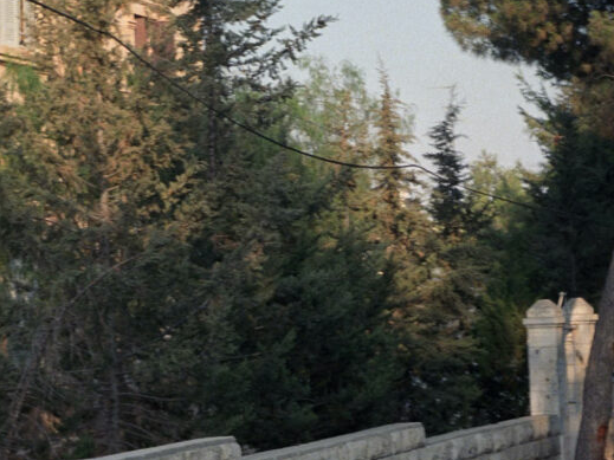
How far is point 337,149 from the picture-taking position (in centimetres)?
2967

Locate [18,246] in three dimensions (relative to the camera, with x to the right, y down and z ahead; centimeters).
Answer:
(-324, 19, 1552)

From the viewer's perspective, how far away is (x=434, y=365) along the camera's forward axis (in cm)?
2477

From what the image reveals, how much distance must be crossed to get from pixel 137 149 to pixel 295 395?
3.94m

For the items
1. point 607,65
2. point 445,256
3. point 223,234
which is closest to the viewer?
point 223,234

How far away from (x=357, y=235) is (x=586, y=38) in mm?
5681

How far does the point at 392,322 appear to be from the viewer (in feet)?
79.1

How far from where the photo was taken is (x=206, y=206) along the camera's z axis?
16.8m

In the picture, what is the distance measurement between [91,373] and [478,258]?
44.3 feet

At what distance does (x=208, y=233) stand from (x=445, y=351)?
27.3ft

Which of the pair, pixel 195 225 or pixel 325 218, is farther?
pixel 325 218

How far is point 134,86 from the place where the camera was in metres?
17.5

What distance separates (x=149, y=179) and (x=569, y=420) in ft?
27.4

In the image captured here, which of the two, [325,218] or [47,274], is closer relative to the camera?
[47,274]

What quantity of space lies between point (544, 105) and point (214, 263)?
16583 millimetres

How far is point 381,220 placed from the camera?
27282mm

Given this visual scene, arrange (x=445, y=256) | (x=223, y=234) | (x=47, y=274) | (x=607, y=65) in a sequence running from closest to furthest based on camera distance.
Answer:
(x=47, y=274) → (x=223, y=234) → (x=607, y=65) → (x=445, y=256)

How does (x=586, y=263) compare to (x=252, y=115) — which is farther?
(x=586, y=263)

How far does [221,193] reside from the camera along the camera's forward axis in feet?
58.6

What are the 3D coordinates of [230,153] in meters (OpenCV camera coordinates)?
(-1.03, -1.03, 18.59)

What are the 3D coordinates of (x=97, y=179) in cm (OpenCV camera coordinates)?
(-246, -60, 1623)

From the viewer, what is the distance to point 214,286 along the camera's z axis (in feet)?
51.7

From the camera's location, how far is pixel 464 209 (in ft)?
93.3
